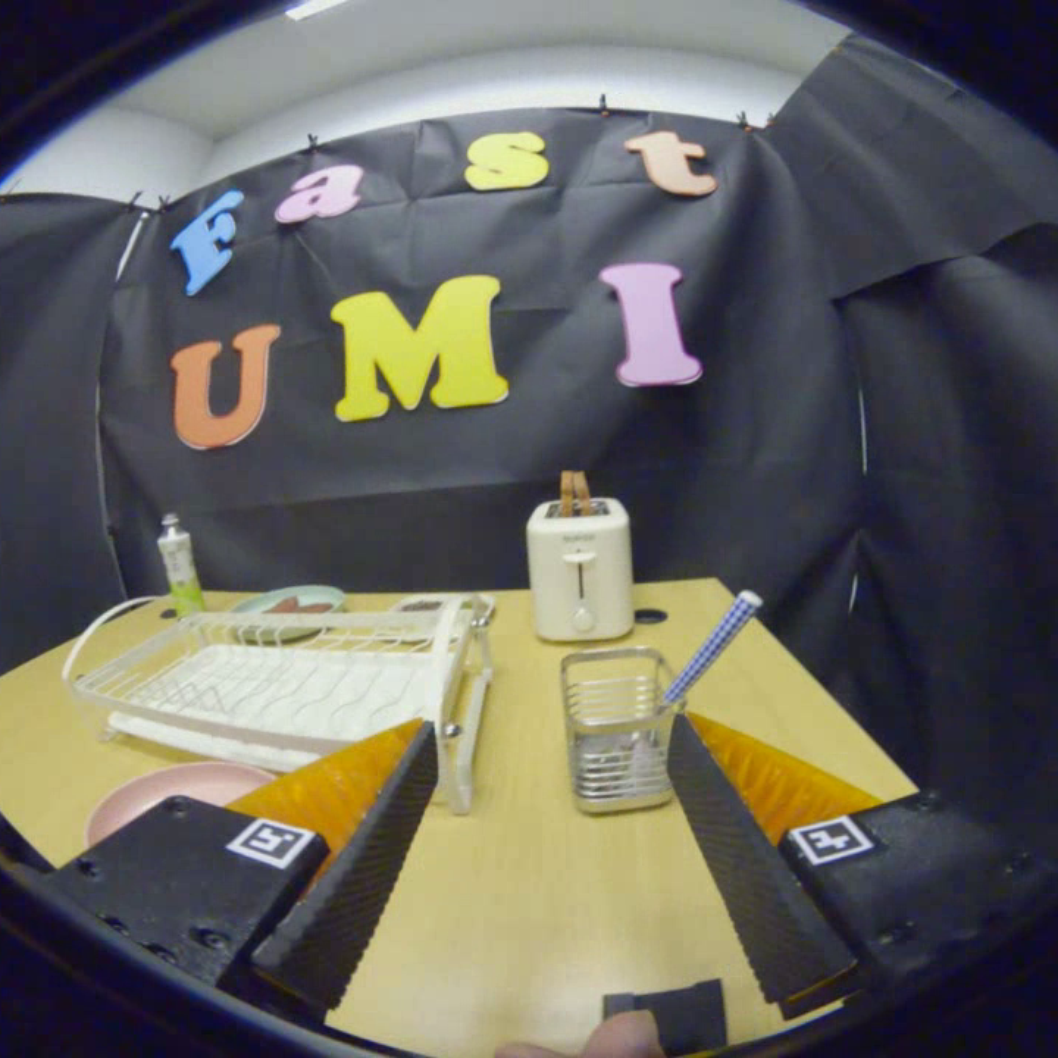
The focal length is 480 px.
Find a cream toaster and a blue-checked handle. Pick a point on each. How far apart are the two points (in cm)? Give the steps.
Cream toaster: at (579, 569), depth ≈ 54.3 cm
Blue-checked handle: at (711, 647), depth ≈ 23.8 cm
Offset in the image plane ≈ 6.2 cm
Depth offset = 54.3 - 23.8 = 30.5 cm
Total distance = √(offset in the image plane² + depth offset²) = √(6.2² + 30.5²) = 31.1 cm
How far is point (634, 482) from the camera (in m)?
0.887
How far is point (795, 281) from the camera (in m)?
0.775
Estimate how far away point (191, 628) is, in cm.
46.9
